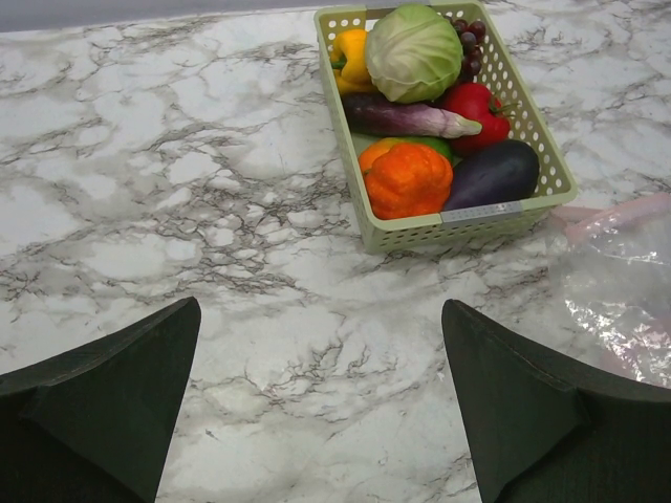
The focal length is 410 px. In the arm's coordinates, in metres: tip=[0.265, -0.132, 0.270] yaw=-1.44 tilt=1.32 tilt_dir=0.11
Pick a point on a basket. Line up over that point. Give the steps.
Basket: pixel (493, 220)
Going straight down, the gripper lands at: (308, 396)
Error right in the image ≈ 0.167 m
Error up in the image ≈ 0.150 m
Image right, in the arm's axes = (cos(yaw), sin(yaw)) = (cos(-1.44), sin(-1.44)) = (0.130, -0.991)
Image up, in the arm's axes = (-sin(yaw), cos(yaw)) = (0.991, 0.130)
Move = error right × image right + error up × image up = 0.167 × (0.130, -0.991) + 0.150 × (0.991, 0.130) = (0.170, -0.146) m
Target = tip + move = (0.265, -0.132) + (0.170, -0.146) = (0.435, -0.278) m
Distance to move = √(0.170² + (-0.146)²) = 0.224 m
Already lined up (within 0.02 m)? 0.224 ≥ 0.02, so no
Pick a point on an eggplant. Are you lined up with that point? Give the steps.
Eggplant: pixel (499, 173)
Going straight down, the gripper lands at: (308, 396)
Error right in the image ≈ 0.181 m
Error up in the image ≈ 0.203 m
Image right, in the arm's axes = (cos(yaw), sin(yaw)) = (cos(-1.44), sin(-1.44)) = (0.130, -0.991)
Image up, in the arm's axes = (-sin(yaw), cos(yaw)) = (0.991, 0.130)
Move = error right × image right + error up × image up = 0.181 × (0.130, -0.991) + 0.203 × (0.991, 0.130) = (0.225, -0.153) m
Target = tip + move = (0.265, -0.132) + (0.225, -0.153) = (0.490, -0.285) m
Distance to move = √(0.225² + (-0.153)²) = 0.272 m
Lined up (within 0.02 m)? 0.272 ≥ 0.02, so no
